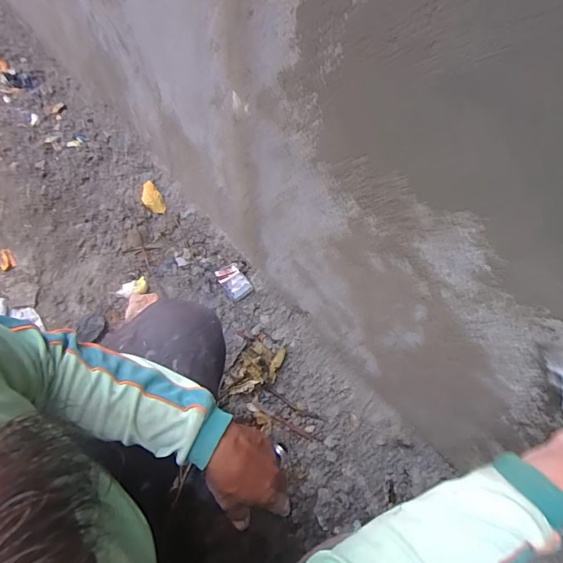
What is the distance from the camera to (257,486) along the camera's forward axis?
1.459ft

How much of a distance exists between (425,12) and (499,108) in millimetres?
108

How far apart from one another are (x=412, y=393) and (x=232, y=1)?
28.39 inches

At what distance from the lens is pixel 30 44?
1607mm

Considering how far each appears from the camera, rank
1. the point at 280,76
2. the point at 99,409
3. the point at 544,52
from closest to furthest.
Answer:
1. the point at 544,52
2. the point at 99,409
3. the point at 280,76

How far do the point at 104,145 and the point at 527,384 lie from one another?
1.33 metres

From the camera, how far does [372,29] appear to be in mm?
388

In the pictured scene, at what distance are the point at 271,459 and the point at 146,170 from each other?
1.01m

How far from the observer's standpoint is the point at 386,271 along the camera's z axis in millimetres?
596

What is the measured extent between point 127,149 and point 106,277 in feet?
1.57

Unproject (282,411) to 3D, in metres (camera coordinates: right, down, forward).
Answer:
(0.003, 0.298, 0.877)

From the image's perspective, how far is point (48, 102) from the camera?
4.762 feet

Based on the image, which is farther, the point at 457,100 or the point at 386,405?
the point at 386,405

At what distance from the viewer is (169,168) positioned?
116.7 centimetres

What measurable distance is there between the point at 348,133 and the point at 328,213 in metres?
0.15

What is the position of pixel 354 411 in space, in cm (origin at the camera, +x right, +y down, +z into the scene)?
(16.5, 29.3, 85.8)

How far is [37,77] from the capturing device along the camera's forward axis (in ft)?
5.04

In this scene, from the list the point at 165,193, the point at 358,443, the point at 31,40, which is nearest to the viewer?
the point at 358,443

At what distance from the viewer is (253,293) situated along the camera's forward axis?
3.380ft

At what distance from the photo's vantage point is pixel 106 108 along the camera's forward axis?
1.33 m

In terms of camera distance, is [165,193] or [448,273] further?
[165,193]

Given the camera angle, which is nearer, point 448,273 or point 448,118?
point 448,118

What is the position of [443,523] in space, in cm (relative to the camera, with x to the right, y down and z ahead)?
(14.9, 22.3, 35.1)
